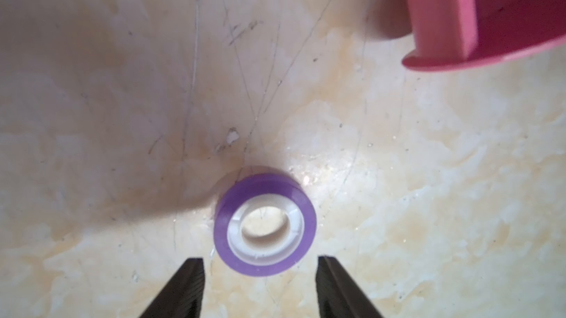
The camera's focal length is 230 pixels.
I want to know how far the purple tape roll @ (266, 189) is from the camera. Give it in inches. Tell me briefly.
In this image, the depth of the purple tape roll @ (266, 189) is roughly 4.5in.
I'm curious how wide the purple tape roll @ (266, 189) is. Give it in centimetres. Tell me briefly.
To fit around the purple tape roll @ (266, 189), the fingers should spread 5.3cm.
